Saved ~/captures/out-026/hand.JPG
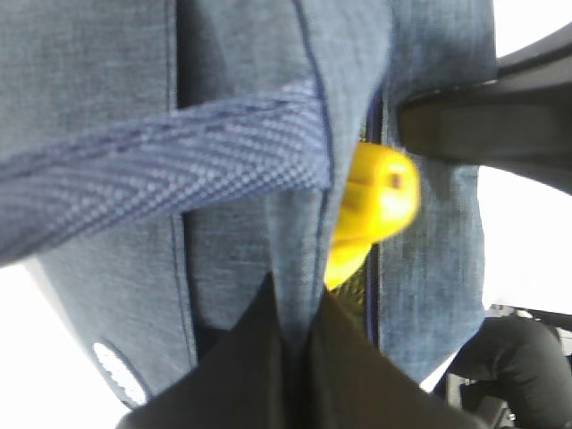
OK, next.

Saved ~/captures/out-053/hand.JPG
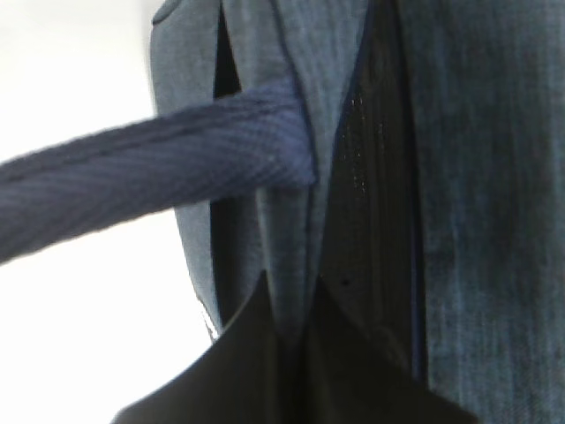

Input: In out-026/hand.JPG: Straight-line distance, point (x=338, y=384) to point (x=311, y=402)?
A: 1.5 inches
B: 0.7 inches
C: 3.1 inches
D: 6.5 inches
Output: B
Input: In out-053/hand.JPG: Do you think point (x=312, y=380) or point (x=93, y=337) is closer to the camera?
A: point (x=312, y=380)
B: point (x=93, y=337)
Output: A
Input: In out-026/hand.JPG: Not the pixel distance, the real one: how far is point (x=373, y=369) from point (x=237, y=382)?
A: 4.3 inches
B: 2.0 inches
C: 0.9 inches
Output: C
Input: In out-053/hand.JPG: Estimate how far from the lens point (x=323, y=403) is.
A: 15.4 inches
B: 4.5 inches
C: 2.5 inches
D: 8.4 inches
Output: C
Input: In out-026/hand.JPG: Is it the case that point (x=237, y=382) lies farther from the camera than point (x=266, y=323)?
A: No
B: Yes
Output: A
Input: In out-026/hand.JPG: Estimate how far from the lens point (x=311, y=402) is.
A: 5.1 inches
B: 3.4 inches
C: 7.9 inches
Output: B
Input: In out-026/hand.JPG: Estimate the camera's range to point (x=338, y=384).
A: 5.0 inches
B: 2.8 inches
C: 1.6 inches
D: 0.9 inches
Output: B
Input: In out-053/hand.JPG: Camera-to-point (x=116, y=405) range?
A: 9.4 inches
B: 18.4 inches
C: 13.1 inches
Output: A
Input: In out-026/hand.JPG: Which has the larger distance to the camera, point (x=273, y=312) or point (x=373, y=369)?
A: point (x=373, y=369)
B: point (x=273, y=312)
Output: B
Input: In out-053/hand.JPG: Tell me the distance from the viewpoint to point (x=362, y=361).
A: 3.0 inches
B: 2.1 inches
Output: A
